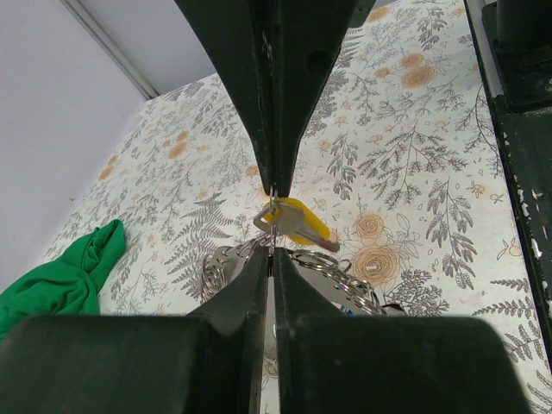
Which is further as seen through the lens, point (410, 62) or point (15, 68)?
point (15, 68)

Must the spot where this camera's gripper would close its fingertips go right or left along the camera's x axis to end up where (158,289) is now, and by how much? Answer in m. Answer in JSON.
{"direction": "left", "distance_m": 0.140}

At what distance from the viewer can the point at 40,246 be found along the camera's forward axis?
62.0cm

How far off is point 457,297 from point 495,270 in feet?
0.110

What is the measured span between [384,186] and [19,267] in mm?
630

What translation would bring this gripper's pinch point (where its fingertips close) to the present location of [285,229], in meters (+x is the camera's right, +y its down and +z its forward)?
(0.007, -0.009, 0.021)

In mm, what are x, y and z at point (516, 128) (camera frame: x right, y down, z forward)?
(216, -76, 300)

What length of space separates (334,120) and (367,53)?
142 mm

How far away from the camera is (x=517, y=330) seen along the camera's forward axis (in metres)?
0.214

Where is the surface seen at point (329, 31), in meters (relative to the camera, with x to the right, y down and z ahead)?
(0.014, -0.048, 0.088)

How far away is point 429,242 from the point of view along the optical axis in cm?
27.7

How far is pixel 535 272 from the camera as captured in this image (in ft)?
0.751

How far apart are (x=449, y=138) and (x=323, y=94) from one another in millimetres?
208

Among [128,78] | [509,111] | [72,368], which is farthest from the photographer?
[128,78]

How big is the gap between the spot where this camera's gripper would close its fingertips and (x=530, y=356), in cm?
18.2

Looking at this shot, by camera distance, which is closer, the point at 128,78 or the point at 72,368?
the point at 72,368

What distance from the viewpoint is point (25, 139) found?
24.43 inches

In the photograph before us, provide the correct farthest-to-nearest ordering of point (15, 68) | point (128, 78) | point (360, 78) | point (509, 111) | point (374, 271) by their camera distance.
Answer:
1. point (128, 78)
2. point (15, 68)
3. point (360, 78)
4. point (509, 111)
5. point (374, 271)

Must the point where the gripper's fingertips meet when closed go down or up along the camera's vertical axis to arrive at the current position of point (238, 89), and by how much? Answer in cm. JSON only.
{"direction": "up", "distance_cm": 6.0}

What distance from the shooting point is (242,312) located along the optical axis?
3.09 inches

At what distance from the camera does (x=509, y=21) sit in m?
0.326

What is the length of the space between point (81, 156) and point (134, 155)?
5.34 inches

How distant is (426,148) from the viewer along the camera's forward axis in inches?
13.27

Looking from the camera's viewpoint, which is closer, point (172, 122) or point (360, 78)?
point (360, 78)

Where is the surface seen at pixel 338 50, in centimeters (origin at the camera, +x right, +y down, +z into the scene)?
(1.8, -4.7, 9.7)

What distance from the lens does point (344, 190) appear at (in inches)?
14.02
